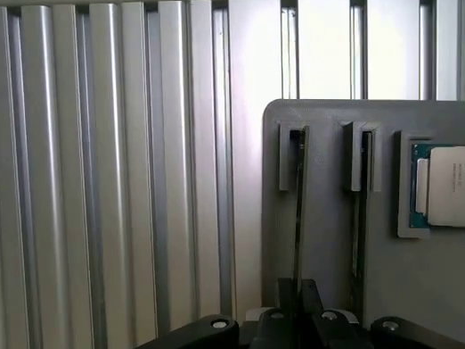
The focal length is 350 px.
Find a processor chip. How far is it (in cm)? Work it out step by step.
Position in the image: (460, 188)
Endpoints: (460, 226), (461, 145)
Size in pixels = √((461 - 460)² + (226 - 145)²) = 81 px
Real size ≈ 4.3 cm
Depth = focal length × real size / size in pixels = 350 × 4.3 / 81 = 18.6 cm
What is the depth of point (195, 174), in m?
0.206
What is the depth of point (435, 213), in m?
0.184
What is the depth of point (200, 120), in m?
0.204
